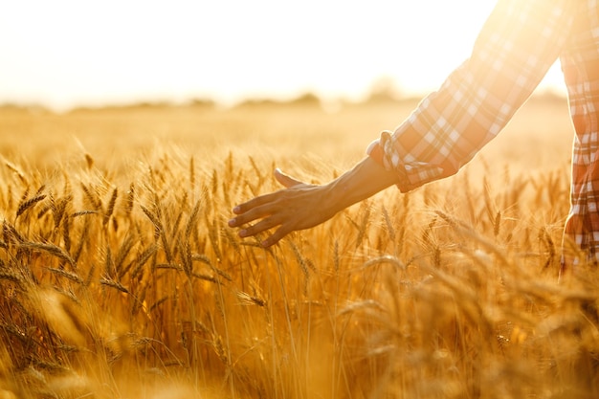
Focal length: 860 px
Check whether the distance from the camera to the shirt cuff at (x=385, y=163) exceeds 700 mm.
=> Yes.
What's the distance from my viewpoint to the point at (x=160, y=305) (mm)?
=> 1897 mm.
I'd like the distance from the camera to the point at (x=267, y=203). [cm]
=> 161.7 cm.
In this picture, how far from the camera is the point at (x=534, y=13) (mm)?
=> 1382 mm.
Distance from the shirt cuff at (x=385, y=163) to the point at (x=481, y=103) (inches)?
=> 8.2 in.
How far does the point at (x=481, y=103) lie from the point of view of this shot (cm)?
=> 144.9 cm.
